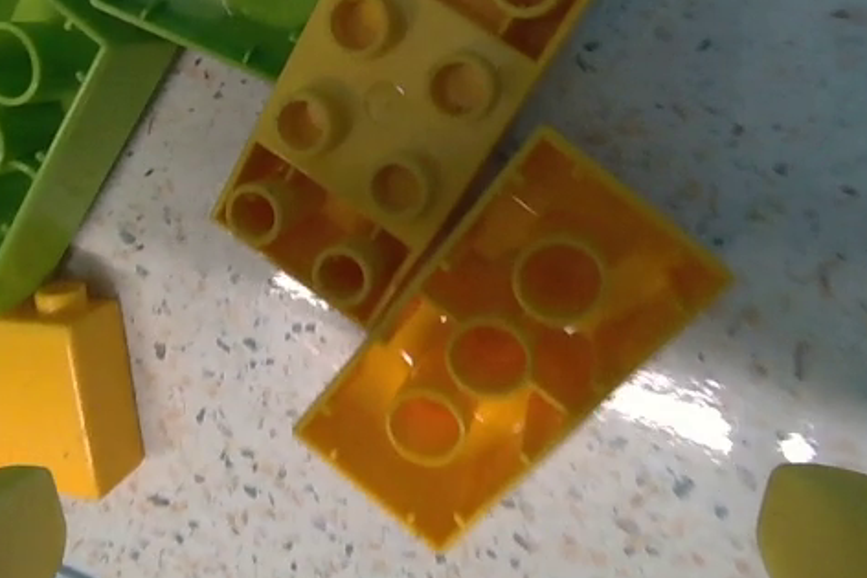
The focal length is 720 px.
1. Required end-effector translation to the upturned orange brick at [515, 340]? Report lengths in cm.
right: 1.6 cm, then up: 1.1 cm, then forward: 2.1 cm
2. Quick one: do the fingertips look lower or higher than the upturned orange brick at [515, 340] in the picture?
lower
